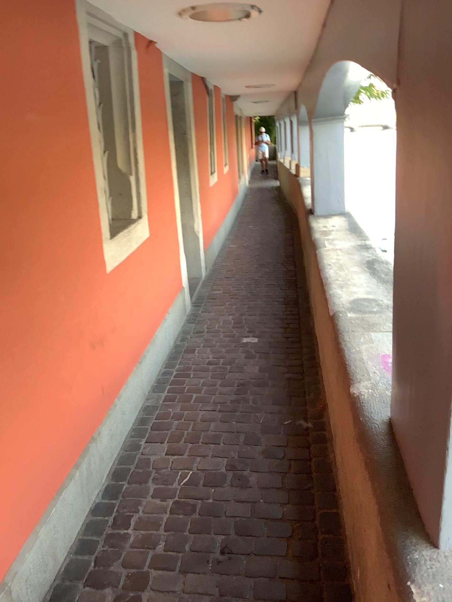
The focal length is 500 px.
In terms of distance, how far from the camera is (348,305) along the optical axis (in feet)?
7.66

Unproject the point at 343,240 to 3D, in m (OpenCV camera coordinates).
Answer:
(0.83, -0.42, 3.55)

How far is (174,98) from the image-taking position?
4.25 metres

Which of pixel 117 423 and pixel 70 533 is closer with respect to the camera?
pixel 70 533

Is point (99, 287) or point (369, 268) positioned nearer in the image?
point (99, 287)

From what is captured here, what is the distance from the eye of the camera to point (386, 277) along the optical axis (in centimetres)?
271

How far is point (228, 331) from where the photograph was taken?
375 centimetres

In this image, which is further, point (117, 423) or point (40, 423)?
point (117, 423)

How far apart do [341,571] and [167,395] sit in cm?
146

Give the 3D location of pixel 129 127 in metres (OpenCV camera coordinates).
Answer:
(-0.57, -1.01, 2.95)

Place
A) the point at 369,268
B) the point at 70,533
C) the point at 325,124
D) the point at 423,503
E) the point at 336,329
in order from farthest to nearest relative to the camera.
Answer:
the point at 325,124
the point at 369,268
the point at 336,329
the point at 70,533
the point at 423,503

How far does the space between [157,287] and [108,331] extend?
3.50 ft

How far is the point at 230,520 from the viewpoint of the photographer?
6.22 ft

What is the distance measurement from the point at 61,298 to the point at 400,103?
132 cm

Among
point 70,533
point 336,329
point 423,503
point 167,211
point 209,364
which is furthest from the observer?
point 167,211

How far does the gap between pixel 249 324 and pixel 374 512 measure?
8.91 feet

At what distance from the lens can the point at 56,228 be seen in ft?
5.98

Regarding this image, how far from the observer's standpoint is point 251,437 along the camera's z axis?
95.0 inches

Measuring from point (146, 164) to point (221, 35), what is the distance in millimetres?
888

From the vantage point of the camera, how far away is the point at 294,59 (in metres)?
4.05

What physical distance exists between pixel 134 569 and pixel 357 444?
90cm

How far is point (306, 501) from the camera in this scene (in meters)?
1.97

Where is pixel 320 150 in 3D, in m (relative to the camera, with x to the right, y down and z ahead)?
(0.86, -1.38, 4.65)
